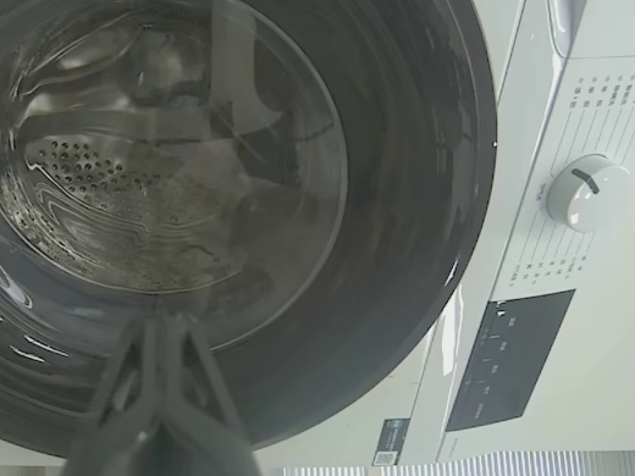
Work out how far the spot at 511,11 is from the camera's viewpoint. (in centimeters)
Around 42.2cm.

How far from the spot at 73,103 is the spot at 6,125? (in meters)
Around 0.055m.

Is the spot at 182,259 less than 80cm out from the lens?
Yes.

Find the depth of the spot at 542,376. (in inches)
Around 24.7in.

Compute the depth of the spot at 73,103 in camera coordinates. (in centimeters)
Around 43.8cm.

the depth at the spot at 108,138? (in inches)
Around 17.9in.

